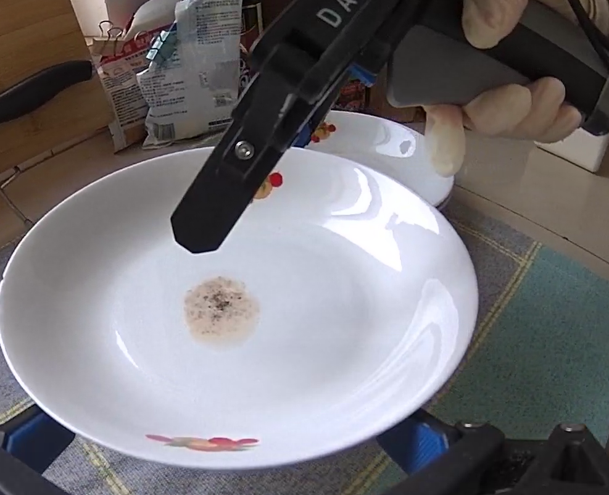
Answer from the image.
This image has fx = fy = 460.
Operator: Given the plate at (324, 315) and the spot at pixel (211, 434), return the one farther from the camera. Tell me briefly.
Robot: The plate at (324, 315).
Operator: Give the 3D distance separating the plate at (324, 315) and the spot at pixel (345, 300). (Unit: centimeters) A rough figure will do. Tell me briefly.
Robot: roughly 1 centimeter
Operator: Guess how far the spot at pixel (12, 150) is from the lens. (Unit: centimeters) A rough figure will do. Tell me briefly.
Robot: Looks like 32 centimeters.
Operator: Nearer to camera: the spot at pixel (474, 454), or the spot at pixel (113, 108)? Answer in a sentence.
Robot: The spot at pixel (474, 454) sits closer.
